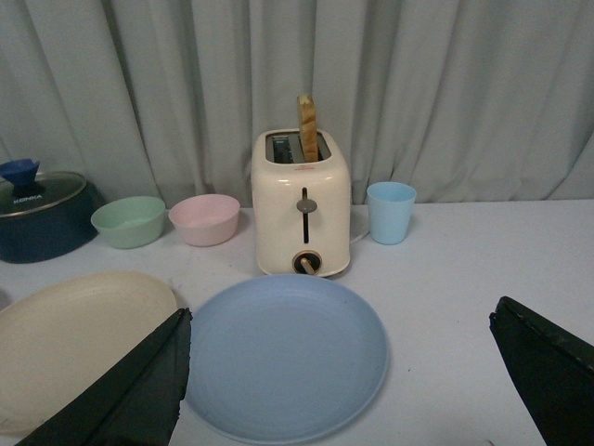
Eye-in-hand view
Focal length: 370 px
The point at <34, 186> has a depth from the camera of 59.8 cm.
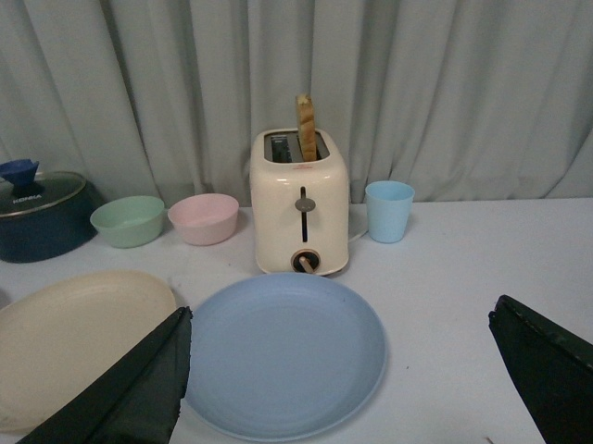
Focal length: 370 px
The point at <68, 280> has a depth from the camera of 50.0 cm.
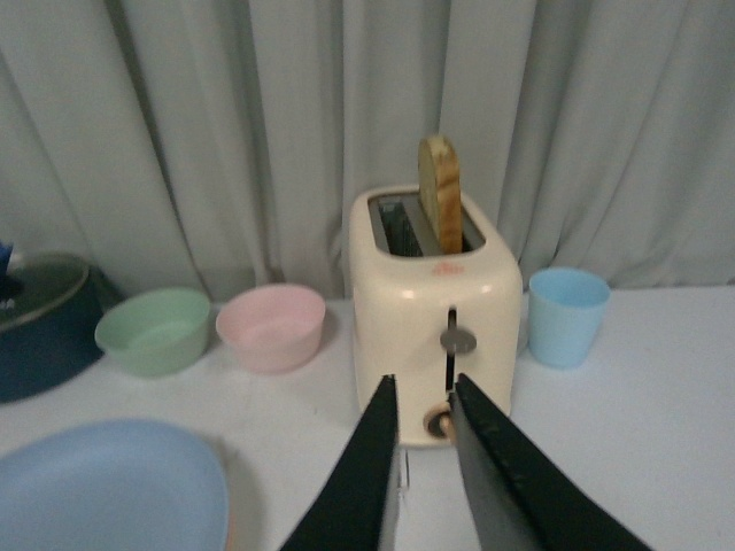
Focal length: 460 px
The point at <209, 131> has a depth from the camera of 46.3 cm.
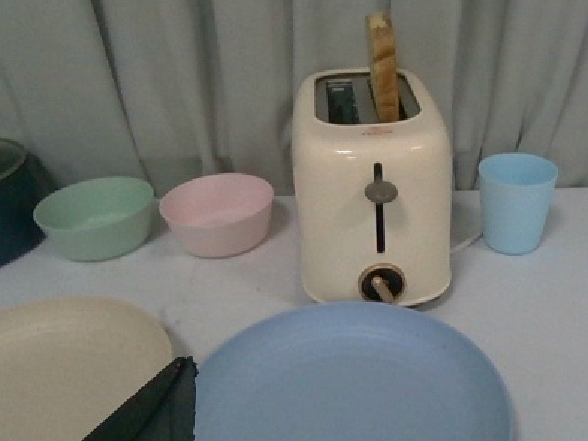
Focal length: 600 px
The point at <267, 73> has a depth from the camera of 63.2 cm.
